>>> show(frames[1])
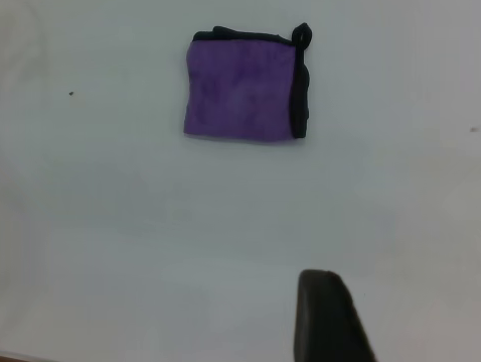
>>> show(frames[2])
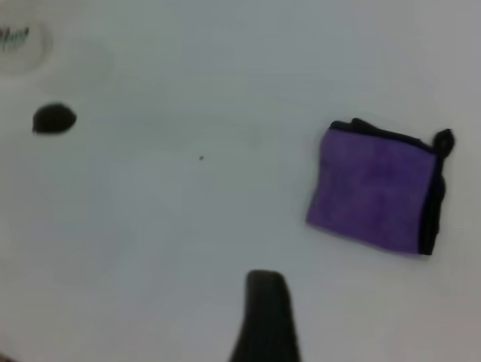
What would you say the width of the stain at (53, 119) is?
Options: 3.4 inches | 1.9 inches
1.9 inches
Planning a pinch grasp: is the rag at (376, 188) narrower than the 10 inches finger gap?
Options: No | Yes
Yes
